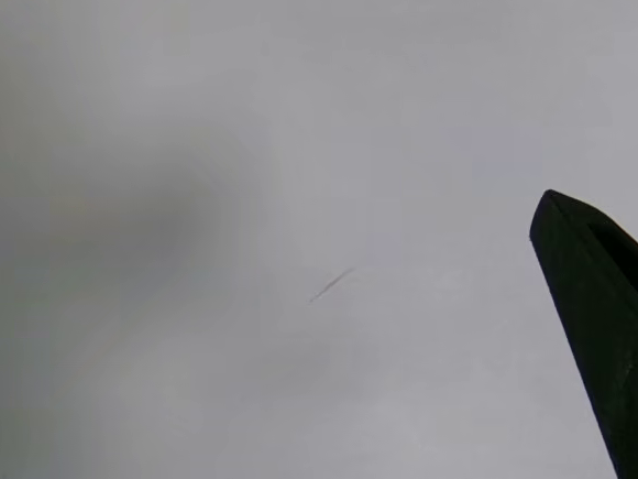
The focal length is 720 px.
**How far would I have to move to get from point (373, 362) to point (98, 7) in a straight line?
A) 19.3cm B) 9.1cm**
A

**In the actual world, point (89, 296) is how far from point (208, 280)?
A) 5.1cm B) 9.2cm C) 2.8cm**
A

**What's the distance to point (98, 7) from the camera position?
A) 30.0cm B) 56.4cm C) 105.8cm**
A

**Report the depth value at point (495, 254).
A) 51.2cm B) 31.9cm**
B

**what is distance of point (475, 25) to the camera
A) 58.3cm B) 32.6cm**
B

